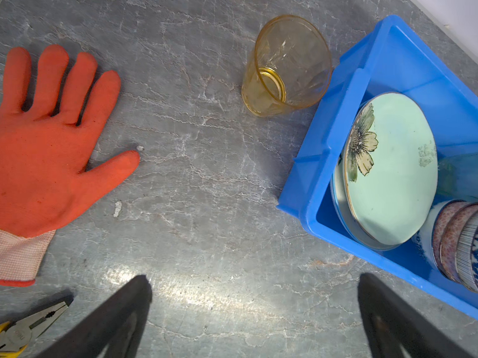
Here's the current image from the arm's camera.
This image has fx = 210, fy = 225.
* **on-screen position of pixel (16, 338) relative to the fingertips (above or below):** below
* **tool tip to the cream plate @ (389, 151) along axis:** 22.5 centimeters
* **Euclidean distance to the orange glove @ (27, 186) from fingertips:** 24.1 centimeters
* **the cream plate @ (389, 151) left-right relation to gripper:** right
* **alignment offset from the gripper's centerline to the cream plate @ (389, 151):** right: 21.1 centimeters and down: 3.1 centimeters
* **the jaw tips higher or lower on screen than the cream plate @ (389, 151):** lower
